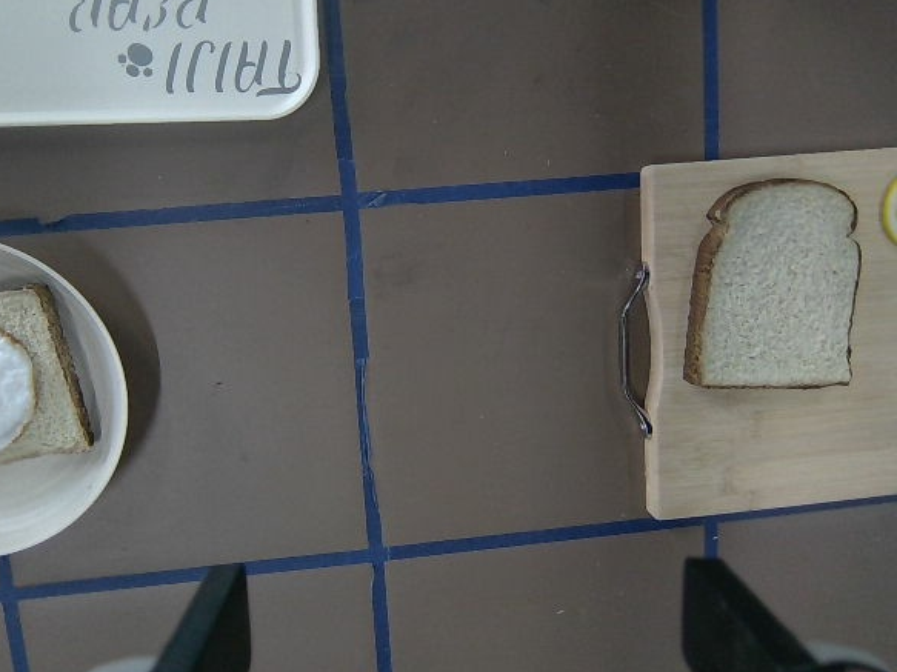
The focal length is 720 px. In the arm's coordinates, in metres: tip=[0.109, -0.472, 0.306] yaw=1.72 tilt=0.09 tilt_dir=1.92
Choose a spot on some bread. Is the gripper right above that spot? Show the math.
Bread: at (776, 277)
Going straight down, the gripper lands at: (386, 365)
Gap right in the picture ≈ 0.247 m
Gap up in the picture ≈ 0.052 m
Picture right, in the arm's axes = (cos(yaw), sin(yaw)) = (cos(1.72), sin(1.72)) = (-0.149, 0.989)
Picture up, in the arm's axes = (-sin(yaw), cos(yaw)) = (-0.989, -0.149)
Move = gap right × picture right + gap up × picture up = 0.247 × (-0.149, 0.989) + 0.052 × (-0.989, -0.149) = (-0.088, 0.237) m
Target = tip + move = (0.109, -0.472) + (-0.088, 0.237) = (0.021, -0.235) m
Distance to move = √((-0.088)² + 0.237²) = 0.253 m
Lined up (within 0.02 m)? 0.253 ≥ 0.02, so no
